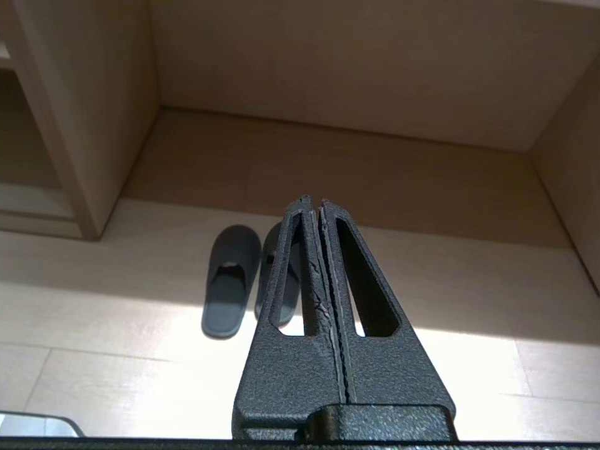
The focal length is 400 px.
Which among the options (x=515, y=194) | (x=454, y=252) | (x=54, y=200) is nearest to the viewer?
(x=54, y=200)

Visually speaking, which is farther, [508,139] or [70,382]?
[508,139]

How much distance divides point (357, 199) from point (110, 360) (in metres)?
0.677

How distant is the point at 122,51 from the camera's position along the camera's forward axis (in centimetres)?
87.1

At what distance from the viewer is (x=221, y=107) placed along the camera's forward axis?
1.202 metres

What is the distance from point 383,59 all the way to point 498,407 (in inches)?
33.48

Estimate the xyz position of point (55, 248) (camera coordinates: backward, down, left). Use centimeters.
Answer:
(-85.6, 5.1, 53.1)

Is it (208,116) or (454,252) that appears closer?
(454,252)

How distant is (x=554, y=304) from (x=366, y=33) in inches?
30.93

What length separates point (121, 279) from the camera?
2.732ft

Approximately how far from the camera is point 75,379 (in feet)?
2.289

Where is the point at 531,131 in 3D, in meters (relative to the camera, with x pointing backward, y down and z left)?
(-1.213, -0.276, -0.683)

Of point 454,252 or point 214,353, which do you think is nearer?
point 214,353

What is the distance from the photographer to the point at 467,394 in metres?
0.774

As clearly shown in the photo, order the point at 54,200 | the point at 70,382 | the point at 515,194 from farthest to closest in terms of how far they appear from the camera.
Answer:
the point at 515,194, the point at 54,200, the point at 70,382

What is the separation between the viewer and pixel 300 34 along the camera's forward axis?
3.387ft

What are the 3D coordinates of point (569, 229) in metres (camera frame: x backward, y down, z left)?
(-1.076, 0.012, -0.703)

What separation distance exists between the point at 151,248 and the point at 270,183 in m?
0.345

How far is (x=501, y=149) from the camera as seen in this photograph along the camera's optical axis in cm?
126.9

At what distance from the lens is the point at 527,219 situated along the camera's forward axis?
109.4cm

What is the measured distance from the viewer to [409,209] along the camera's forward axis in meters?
1.063

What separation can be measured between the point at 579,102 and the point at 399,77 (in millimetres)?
471

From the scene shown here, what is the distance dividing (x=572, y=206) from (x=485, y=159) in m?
0.265
